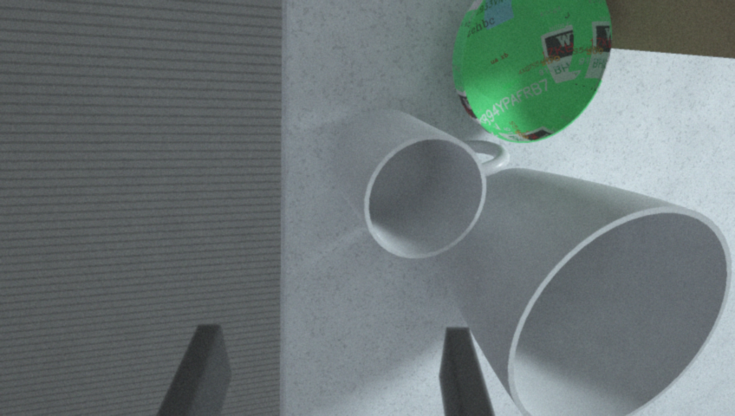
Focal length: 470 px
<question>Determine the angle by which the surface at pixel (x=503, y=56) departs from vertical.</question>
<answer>About 90 deg</answer>
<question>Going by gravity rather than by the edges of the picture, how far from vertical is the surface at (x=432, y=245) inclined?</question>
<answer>About 0 deg</answer>
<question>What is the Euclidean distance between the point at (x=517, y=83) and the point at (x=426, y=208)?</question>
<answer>About 0.128 m</answer>
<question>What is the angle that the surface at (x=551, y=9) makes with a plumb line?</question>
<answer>About 54 deg</answer>
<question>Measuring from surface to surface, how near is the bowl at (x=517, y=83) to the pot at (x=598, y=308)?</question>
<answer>About 0.029 m</answer>
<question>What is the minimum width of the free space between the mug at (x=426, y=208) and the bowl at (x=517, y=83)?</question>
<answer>About 0.004 m</answer>
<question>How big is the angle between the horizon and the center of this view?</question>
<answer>About 62 deg</answer>
